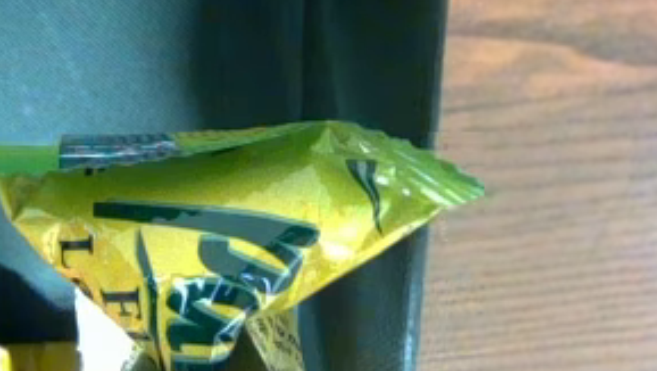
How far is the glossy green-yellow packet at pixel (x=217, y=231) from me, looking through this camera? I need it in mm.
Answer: 81 millimetres
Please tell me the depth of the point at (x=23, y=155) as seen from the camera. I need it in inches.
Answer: 3.3 inches
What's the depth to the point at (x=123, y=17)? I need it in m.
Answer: 0.157 metres
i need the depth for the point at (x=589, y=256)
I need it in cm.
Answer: 21.6 centimetres
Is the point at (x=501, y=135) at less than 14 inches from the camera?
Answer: yes
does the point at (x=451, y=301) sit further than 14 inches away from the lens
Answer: no
